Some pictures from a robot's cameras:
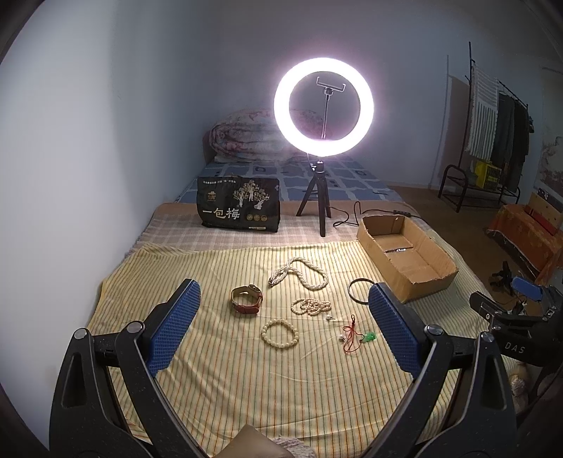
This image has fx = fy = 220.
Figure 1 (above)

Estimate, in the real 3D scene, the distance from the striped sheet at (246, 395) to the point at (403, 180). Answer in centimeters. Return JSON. {"result_cm": 225}
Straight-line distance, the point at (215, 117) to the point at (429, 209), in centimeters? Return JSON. {"result_cm": 187}
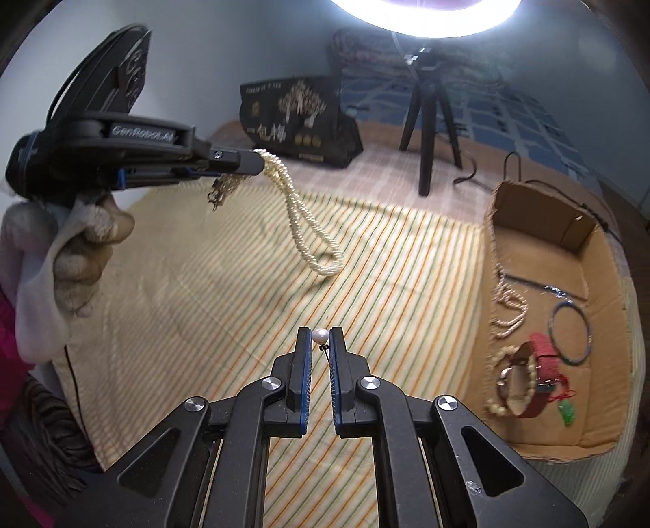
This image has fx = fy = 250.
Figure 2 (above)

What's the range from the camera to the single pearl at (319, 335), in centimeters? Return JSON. {"result_cm": 12}
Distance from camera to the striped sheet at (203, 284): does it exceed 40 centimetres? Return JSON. {"result": false}
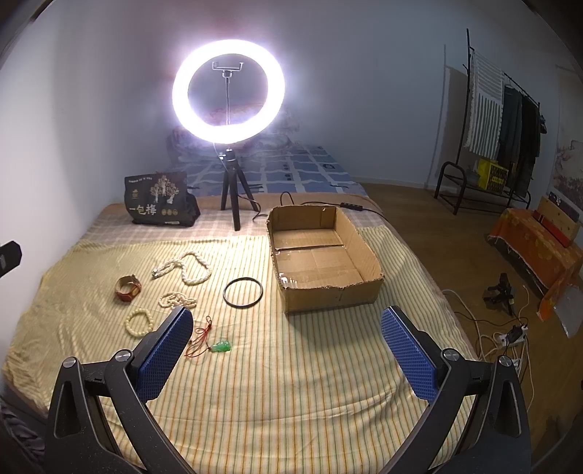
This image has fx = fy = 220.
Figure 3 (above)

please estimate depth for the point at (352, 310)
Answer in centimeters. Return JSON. {"result_cm": 35}
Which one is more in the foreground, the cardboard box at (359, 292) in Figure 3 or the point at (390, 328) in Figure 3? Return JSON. {"result": "point at (390, 328) in Figure 3"}
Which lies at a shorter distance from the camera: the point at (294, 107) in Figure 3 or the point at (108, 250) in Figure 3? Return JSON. {"result": "point at (108, 250) in Figure 3"}
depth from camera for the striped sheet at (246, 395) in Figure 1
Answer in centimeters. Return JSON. {"result_cm": 23}
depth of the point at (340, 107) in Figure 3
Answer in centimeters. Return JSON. {"result_cm": 150}
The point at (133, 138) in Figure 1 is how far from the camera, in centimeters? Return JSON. {"result_cm": 48}
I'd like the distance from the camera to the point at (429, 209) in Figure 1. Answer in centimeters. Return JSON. {"result_cm": 154}
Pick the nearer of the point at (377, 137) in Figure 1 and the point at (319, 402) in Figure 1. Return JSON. {"result": "point at (319, 402) in Figure 1"}
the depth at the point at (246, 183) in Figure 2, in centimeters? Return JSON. {"result_cm": 38}
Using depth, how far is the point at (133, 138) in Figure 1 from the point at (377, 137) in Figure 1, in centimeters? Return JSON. {"result_cm": 186}
